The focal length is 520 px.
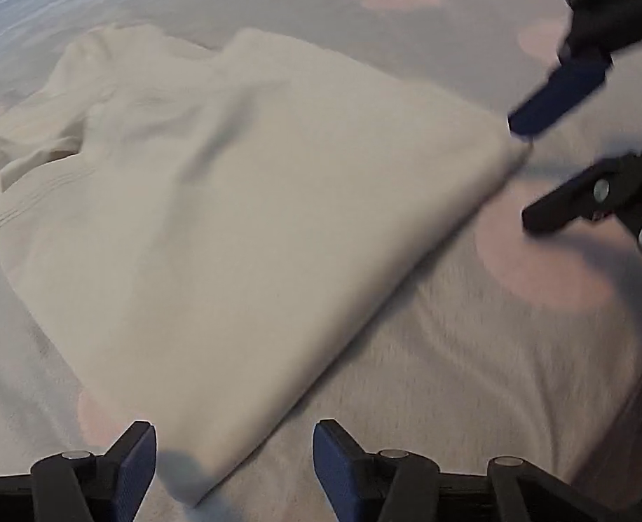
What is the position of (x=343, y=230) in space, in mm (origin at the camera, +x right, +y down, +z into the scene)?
(10, -13, 221)

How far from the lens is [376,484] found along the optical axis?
9.8 centimetres

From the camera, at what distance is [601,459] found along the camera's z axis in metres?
0.156

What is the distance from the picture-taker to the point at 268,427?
0.561 ft

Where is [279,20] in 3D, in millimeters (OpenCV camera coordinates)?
(-29, -208, 417)

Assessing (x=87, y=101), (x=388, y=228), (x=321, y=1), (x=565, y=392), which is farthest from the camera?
(x=321, y=1)

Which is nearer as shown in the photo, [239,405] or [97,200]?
[239,405]

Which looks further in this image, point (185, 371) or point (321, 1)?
point (321, 1)

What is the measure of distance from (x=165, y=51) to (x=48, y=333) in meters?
0.249

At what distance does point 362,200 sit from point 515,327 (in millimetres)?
88

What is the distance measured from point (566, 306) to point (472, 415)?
0.058 m

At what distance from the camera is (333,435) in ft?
0.406

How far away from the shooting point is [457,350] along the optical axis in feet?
0.590

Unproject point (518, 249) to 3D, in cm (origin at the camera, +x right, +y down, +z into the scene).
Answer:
(8.1, -0.6, 20.4)

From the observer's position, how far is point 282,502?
0.154 m

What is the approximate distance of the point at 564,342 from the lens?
0.173 m

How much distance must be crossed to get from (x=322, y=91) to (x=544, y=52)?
0.153m

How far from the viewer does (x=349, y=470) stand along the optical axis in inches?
4.04

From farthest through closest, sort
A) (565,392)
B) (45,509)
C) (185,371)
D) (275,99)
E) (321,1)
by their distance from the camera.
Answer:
(321,1) → (275,99) → (185,371) → (565,392) → (45,509)

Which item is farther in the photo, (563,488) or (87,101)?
(87,101)

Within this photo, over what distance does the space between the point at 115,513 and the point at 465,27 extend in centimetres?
36.7

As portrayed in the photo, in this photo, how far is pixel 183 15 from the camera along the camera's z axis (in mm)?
498

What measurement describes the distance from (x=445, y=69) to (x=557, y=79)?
0.134 m
